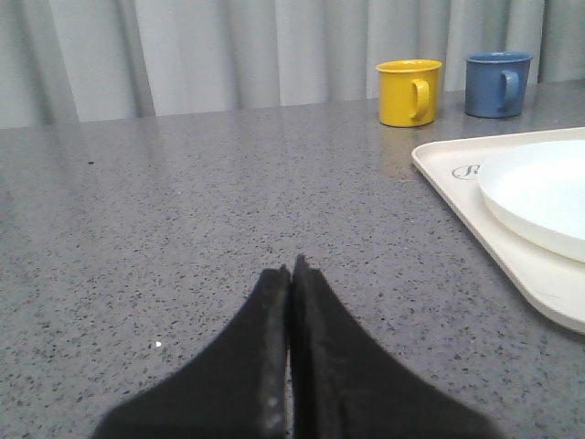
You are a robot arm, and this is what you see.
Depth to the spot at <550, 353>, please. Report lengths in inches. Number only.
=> 7.9
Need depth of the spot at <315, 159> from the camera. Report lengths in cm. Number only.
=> 47.2
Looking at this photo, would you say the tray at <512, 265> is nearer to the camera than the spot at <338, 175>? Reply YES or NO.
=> YES
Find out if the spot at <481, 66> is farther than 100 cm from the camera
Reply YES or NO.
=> NO
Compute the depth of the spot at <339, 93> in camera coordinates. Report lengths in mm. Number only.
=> 730
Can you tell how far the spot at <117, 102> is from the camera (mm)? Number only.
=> 708
